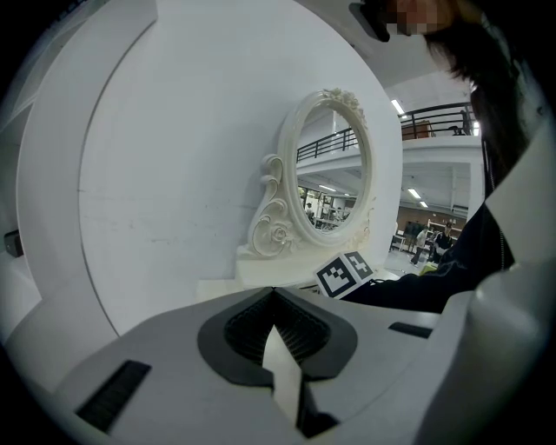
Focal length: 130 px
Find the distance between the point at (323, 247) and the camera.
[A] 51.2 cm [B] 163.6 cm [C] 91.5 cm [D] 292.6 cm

[A]

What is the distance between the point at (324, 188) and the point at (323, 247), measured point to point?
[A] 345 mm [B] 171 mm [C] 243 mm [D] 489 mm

[C]

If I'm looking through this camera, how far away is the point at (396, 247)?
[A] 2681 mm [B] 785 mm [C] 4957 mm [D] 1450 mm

[C]

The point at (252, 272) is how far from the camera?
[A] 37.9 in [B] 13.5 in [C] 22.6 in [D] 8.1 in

[B]

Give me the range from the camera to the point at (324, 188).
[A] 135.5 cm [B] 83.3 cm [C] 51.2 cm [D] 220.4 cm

[C]

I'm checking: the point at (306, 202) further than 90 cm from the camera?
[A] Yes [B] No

[B]

